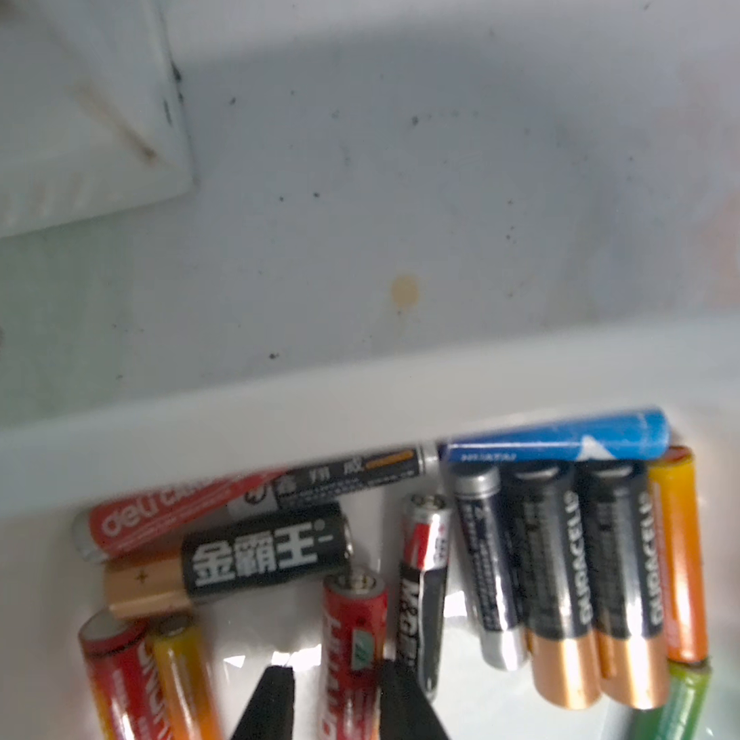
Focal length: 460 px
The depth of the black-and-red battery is 3.6in.
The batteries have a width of 0.5in.
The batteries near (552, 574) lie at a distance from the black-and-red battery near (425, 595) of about 1.0in.
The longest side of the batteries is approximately 2.0in.
